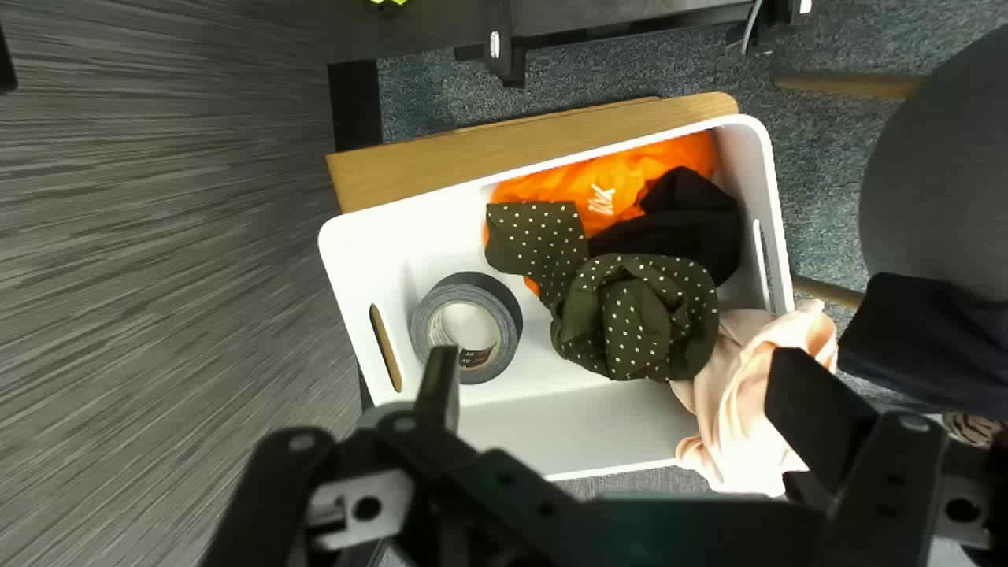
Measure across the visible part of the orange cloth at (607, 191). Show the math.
Physical size ≈ 6.7 cm
Edges: (599, 157), (615, 221)
Apparent size = √((615 - 599)² + (221 - 157)²) = 66 px
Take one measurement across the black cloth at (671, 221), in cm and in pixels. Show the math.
Physical size ≈ 8.3 cm
Edges: (663, 255), (685, 167)
Apparent size = √((685 - 663)² + (255 - 167)²) = 91 px
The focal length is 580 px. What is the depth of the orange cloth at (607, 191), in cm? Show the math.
Distance = focal length · physical size / apparent size = 580 · 6.7 / 66 = 58.9 cm
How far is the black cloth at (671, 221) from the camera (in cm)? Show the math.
Distance = focal length · physical size / apparent size = 580 · 8.3 / 91 = 52.9 cm
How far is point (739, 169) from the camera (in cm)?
50.1
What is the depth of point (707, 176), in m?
0.56
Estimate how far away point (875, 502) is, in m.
0.09
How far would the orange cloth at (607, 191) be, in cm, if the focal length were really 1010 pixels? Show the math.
Distance = focal length · physical size / apparent size = 1010 · 6.7 / 66 = 102.5 cm
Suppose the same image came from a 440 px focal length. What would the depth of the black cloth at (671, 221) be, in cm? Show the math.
Distance = focal length · physical size / apparent size = 440 · 8.3 / 91 = 40.1 cm
